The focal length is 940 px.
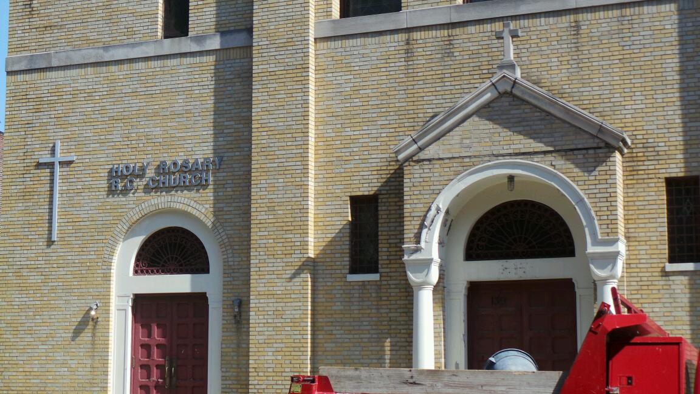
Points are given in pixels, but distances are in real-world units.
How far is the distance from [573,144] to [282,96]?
5158mm

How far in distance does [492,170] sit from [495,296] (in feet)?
7.11

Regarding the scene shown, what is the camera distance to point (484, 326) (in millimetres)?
14992

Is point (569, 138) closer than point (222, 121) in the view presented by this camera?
Yes

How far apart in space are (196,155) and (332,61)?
301 centimetres

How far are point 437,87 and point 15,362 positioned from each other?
30.4ft

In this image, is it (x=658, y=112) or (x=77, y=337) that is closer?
(x=658, y=112)

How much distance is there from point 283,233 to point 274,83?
2.62m

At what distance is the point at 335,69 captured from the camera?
16.2 meters

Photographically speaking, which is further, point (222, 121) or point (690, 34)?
point (222, 121)

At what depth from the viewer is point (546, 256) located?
48.1 feet

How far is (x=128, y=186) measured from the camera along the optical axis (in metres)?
17.3

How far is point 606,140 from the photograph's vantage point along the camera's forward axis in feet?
44.7

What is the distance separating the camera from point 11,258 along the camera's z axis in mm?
17875

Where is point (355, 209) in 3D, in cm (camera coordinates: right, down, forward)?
(9, 21, 1597)

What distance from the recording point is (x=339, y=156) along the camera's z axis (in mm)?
15984

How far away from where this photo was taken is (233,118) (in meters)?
16.9

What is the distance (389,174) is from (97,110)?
5945 mm

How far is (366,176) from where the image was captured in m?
15.8

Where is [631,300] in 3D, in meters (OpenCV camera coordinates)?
(4.15, 1.53, 13.92)

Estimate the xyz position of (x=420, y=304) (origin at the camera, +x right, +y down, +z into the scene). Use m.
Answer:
(1.07, 1.63, 14.32)
